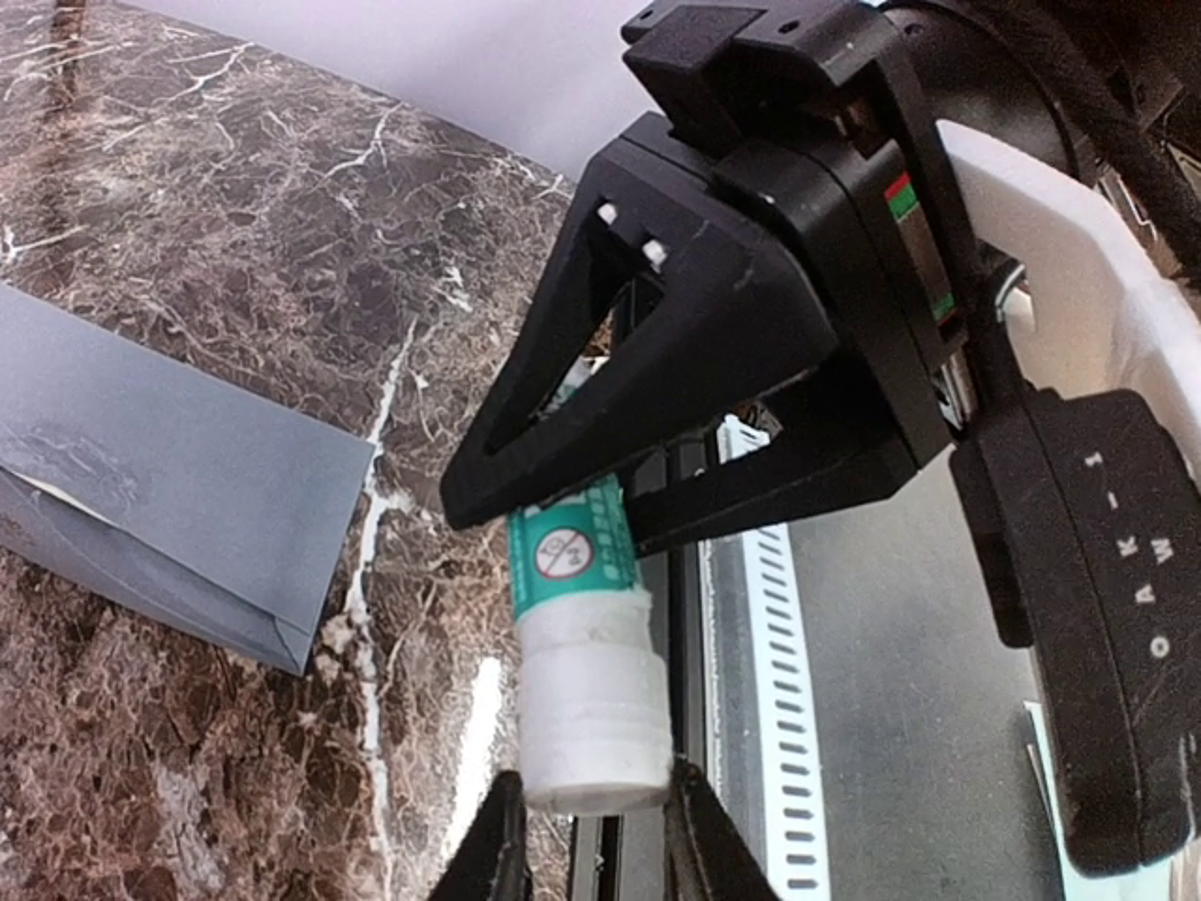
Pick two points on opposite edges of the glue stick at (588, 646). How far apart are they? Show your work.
Real span ≈ 2.0 cm
Endpoints: (522, 652), (649, 642)
Apparent span = sqrt((649 - 522)^2 + (652 - 642)^2) = 127 px
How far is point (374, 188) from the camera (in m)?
0.403
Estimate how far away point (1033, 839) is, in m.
0.298
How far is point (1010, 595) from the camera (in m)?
0.068
